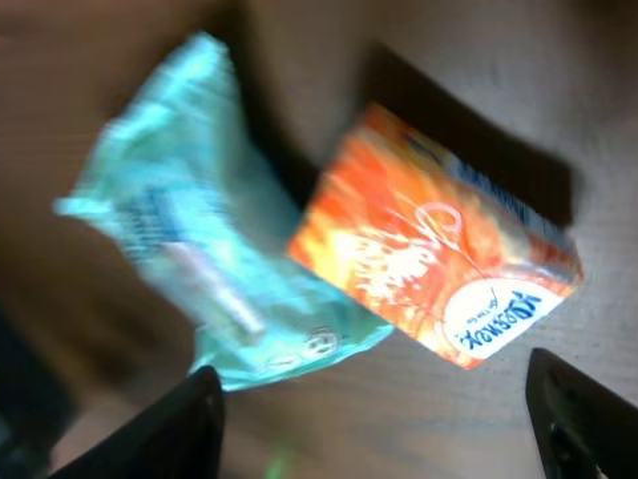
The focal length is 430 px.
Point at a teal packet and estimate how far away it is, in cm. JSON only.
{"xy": [177, 190], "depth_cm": 12.4}
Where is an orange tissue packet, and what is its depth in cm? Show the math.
Position in the image: (416, 237)
Opposite edges: (324, 174), (541, 317)
Apparent size = sqrt((541 - 324)^2 + (317 - 174)^2) = 260 px
Physical size ≈ 7.0 cm
Distance from the camera = focal length * physical size / apparent size = 430 * 7.0 / 260 = 11.6 cm
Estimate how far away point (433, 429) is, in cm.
21.2
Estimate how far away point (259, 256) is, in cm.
13.1
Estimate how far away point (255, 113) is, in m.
0.146
